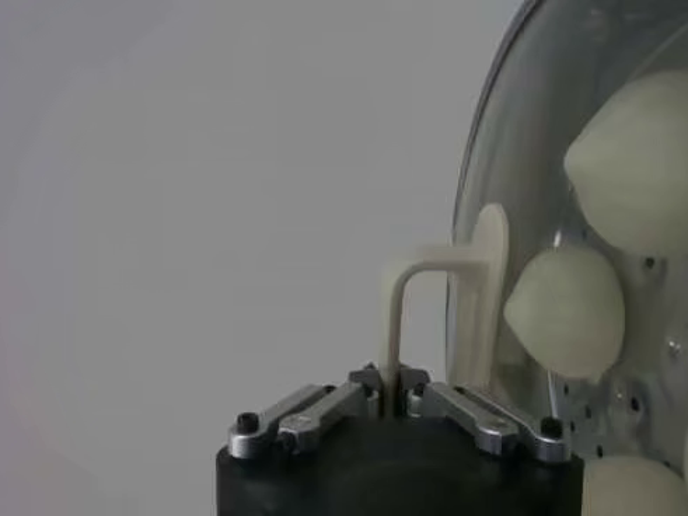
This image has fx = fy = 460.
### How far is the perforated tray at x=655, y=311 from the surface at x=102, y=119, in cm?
About 48.8 cm apart.

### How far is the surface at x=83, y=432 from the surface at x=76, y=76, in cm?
About 38.8 cm apart.

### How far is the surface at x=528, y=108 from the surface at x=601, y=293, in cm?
About 10.3 cm apart.

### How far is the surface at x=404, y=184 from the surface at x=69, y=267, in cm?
About 36.3 cm apart.

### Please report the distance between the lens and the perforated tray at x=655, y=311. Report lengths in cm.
20.8 cm, roughly.

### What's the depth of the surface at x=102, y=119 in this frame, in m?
Approximately 0.464 m.

